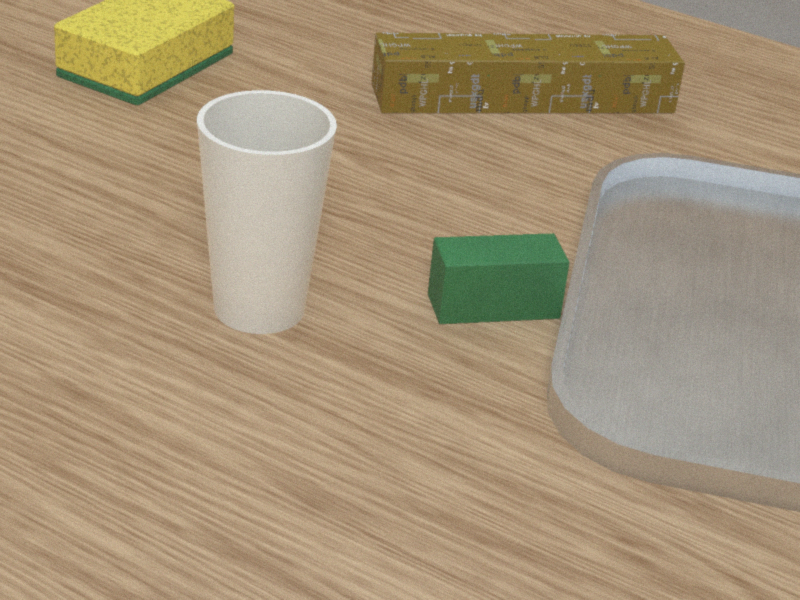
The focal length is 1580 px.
measured depth of the cup at pixel (263, 203) (cm) = 74.3
range the sponge at pixel (142, 45) to the spot at (706, 180) (cm) = 35.6
more distant: the spot at (558, 362) or the sponge at pixel (142, 45) = sponge at pixel (142, 45)
the box at pixel (497, 278) range from camera (cm) = 80.4
the spot at (778, 210) depth (from camera) (cm) = 93.9
